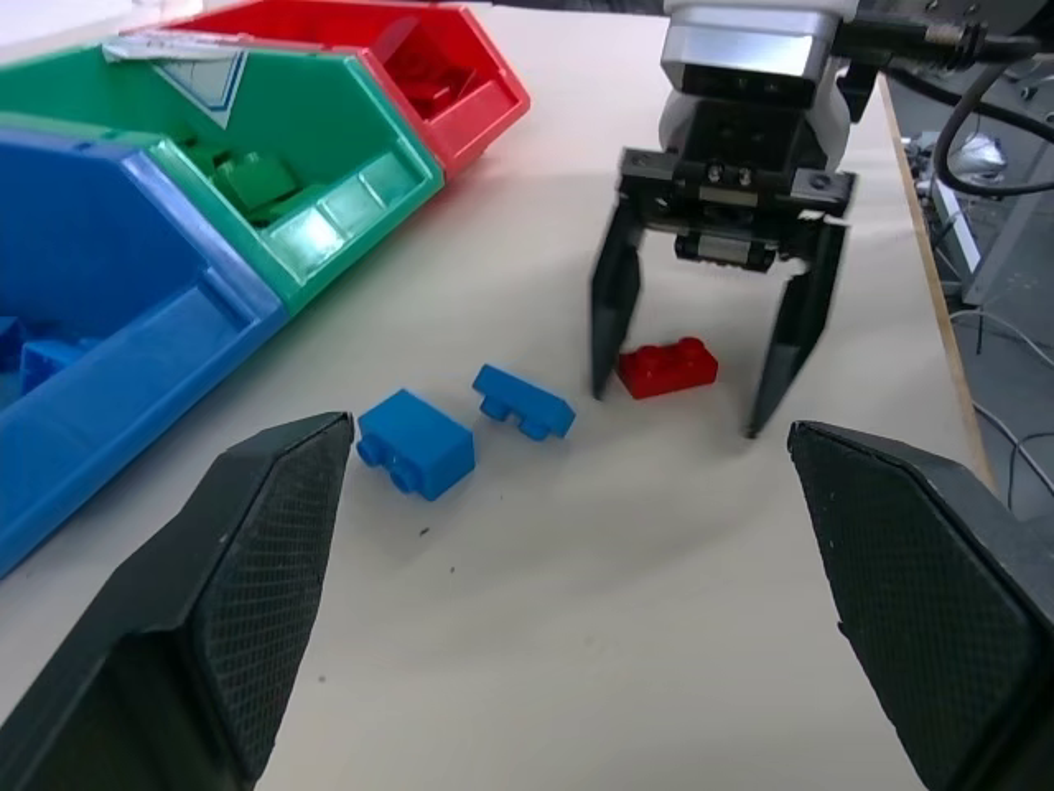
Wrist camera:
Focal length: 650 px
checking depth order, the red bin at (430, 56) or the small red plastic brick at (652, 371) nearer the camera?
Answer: small red plastic brick
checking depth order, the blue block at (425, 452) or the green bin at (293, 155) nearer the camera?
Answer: blue block
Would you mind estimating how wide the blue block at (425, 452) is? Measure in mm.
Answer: 24
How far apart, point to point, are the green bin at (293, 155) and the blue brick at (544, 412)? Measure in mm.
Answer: 196
